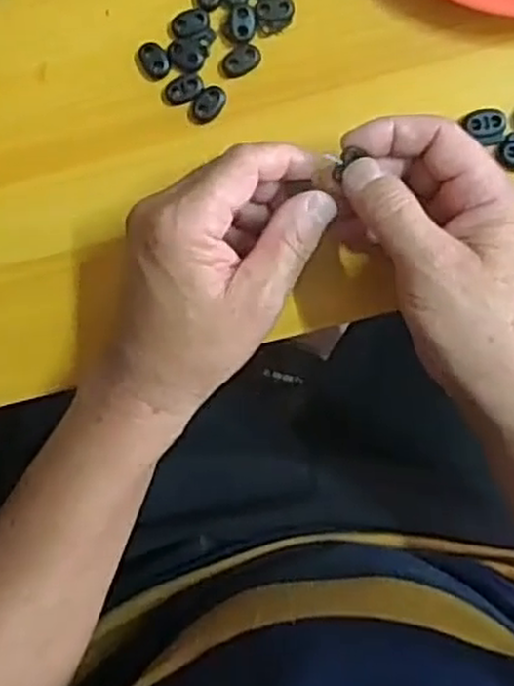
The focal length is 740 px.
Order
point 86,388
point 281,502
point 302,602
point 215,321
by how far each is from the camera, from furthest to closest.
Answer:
point 281,502, point 302,602, point 86,388, point 215,321

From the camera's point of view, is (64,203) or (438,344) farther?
(64,203)

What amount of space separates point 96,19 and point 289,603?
0.329 meters

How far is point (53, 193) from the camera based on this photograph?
16.08 inches

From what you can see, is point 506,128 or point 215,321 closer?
point 215,321

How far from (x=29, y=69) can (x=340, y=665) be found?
13.46 inches

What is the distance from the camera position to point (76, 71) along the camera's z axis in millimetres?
402

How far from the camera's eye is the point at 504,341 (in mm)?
319

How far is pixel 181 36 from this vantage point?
38.6cm

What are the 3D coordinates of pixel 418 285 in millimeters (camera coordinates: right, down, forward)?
(68, -26, 317)

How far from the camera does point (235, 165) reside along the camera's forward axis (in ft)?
1.052

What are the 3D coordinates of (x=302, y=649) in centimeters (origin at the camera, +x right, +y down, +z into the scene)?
(1.9, 13.2, 36.7)

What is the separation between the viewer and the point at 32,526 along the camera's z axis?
350 millimetres

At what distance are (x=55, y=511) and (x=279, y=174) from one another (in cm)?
18.2

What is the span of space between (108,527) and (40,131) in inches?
8.60

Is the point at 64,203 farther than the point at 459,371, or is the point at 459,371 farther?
the point at 64,203

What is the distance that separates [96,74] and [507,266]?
0.804 feet

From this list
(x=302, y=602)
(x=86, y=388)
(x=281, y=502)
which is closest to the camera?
(x=86, y=388)

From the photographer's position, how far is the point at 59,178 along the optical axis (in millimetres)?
409

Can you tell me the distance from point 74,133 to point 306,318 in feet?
0.551

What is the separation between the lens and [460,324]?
0.316 metres

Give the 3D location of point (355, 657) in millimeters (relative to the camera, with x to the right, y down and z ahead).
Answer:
(42, 132, 358)

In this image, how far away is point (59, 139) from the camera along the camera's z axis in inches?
16.08
